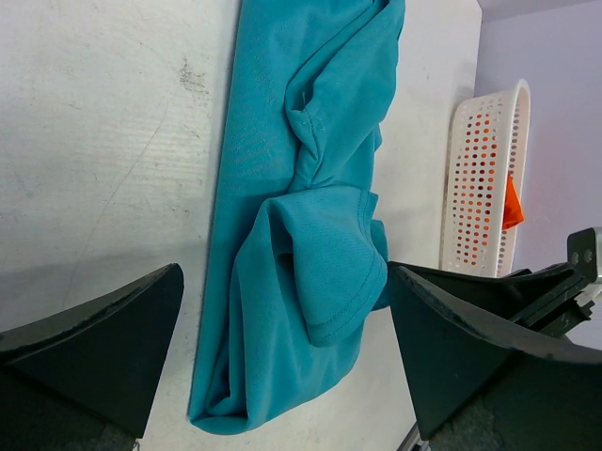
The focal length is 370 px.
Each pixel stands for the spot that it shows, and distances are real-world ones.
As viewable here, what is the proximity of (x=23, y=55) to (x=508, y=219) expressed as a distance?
2.437ft

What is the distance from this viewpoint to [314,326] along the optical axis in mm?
221

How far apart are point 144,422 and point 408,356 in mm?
88

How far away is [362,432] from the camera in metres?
0.427

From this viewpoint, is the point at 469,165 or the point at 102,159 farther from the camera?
the point at 469,165

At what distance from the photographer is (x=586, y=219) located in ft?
2.133

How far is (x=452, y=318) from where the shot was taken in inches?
3.56

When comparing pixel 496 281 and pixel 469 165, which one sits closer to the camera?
pixel 496 281

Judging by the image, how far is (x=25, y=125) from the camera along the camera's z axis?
13.2 cm

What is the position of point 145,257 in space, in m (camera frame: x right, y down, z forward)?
(-0.073, 0.013, 0.176)

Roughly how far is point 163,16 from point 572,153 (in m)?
0.729

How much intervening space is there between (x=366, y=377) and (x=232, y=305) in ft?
0.870

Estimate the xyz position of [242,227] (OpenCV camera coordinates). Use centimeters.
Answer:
(-3.3, -0.1, 21.3)

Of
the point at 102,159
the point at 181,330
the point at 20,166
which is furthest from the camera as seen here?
the point at 181,330

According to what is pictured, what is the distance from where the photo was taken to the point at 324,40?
237mm

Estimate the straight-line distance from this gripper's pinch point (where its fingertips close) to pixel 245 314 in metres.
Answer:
0.066

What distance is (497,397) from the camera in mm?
69

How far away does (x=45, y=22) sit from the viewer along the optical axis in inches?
5.21

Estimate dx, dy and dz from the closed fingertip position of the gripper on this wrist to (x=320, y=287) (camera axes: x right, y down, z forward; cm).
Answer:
(1.7, 1.6, 6.2)

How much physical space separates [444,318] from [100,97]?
15.3 centimetres

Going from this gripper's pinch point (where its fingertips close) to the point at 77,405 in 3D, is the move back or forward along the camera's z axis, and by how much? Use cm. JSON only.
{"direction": "back", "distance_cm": 6.9}

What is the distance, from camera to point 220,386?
216mm

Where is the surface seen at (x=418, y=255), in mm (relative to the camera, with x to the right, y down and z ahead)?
(164, 35, 509)

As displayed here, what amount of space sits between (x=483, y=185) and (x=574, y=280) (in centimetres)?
31.1

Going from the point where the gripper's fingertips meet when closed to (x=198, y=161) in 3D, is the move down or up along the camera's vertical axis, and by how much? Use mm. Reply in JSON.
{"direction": "up", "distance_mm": 53}

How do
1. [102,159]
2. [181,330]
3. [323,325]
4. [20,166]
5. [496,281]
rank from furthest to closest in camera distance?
[496,281] → [323,325] → [181,330] → [102,159] → [20,166]

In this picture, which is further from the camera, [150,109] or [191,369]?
[191,369]
